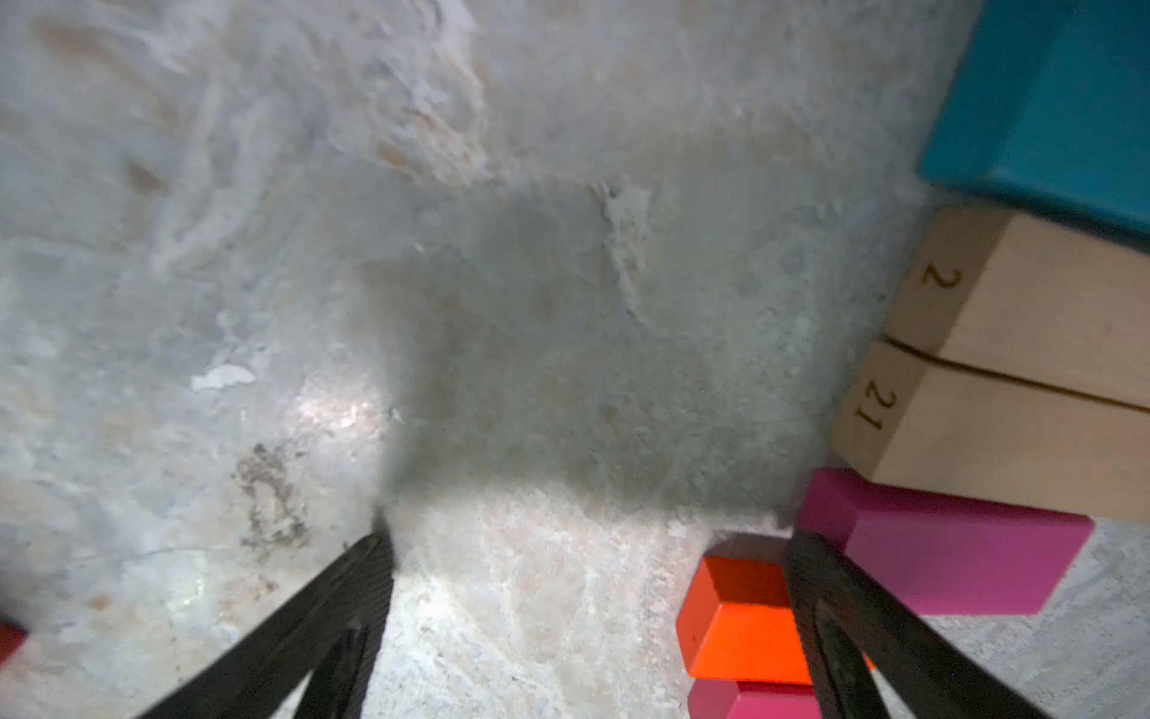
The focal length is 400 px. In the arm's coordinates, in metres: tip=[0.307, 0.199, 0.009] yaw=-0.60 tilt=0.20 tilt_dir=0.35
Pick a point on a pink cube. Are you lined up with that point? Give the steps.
Pink cube: at (960, 555)
Going straight down, the gripper lands at: (584, 558)
Gap right in the picture ≈ 0.084 m
Gap up in the picture ≈ 0.010 m
Picture right, in the arm's axes = (cos(yaw), sin(yaw)) = (cos(-0.60), sin(-0.60)) = (0.825, -0.565)
Picture up, in the arm's axes = (-sin(yaw), cos(yaw)) = (0.565, 0.825)
Move = gap right × picture right + gap up × picture up = 0.084 × (0.825, -0.565) + 0.010 × (0.565, 0.825) = (0.075, -0.039) m
New position = tip + move = (0.307, 0.199) + (0.075, -0.039) = (0.382, 0.160) m
Length of the move = √(0.075² + (-0.039)²) = 0.085 m
Lined up (within 0.02 m)? 0.085 ≥ 0.02, so no
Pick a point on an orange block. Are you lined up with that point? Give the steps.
Orange block: at (737, 627)
Going straight down, the gripper lands at: (584, 558)
Gap right in the picture ≈ 0.036 m
Gap up in the picture ≈ -0.010 m
Picture right, in the arm's axes = (cos(yaw), sin(yaw)) = (cos(-0.60), sin(-0.60)) = (0.825, -0.565)
Picture up, in the arm's axes = (-sin(yaw), cos(yaw)) = (0.565, 0.825)
Move = gap right × picture right + gap up × picture up = 0.036 × (0.825, -0.565) + (-0.010) × (0.565, 0.825) = (0.024, -0.029) m
New position = tip + move = (0.307, 0.199) + (0.024, -0.029) = (0.331, 0.170) m
Length of the move = √(0.024² + (-0.029)²) = 0.038 m
Lined up (within 0.02 m)? 0.038 ≥ 0.02, so no
